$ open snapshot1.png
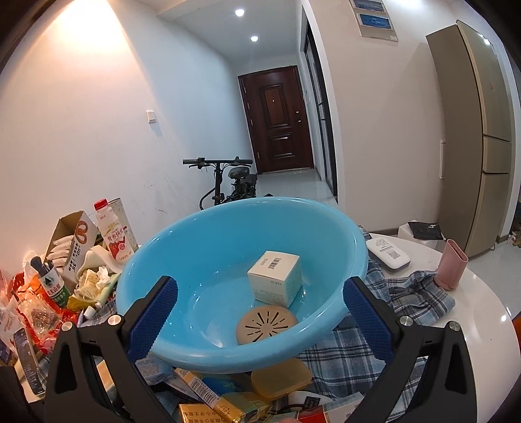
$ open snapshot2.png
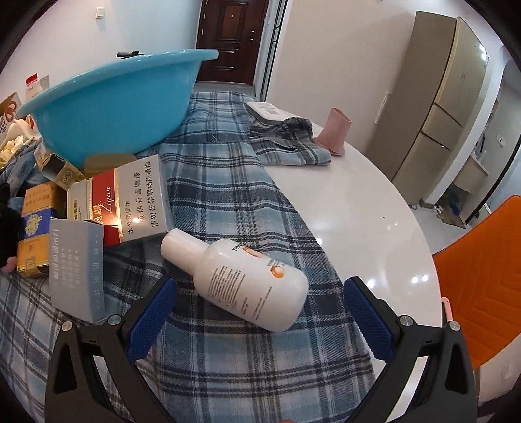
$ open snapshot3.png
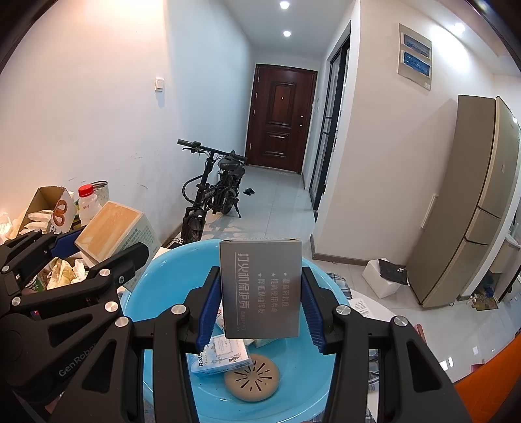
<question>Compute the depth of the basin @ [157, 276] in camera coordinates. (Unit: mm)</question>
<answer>253 mm.</answer>
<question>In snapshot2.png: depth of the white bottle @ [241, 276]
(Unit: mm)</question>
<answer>Roughly 93 mm.</answer>
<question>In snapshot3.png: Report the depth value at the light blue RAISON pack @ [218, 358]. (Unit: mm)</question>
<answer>219 mm or so.</answer>
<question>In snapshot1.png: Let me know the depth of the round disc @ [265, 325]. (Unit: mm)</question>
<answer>Depth: 222 mm.</answer>
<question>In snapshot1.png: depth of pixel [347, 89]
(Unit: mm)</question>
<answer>I'd estimate 1032 mm.</answer>
